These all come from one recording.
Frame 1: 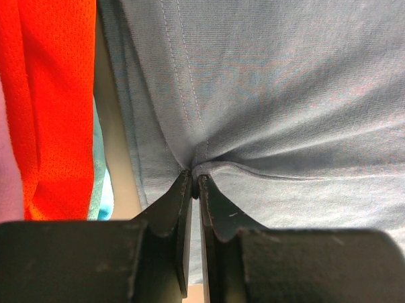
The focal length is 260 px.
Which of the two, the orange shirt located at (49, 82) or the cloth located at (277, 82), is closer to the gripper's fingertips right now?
The cloth.
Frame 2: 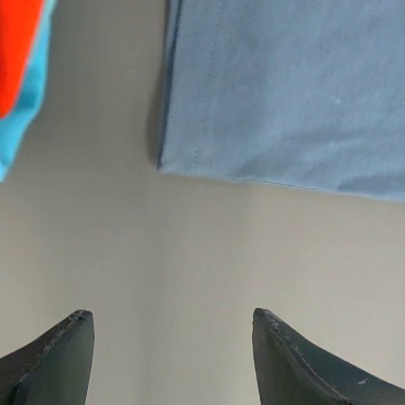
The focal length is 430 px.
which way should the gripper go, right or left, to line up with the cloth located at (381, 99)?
Right.
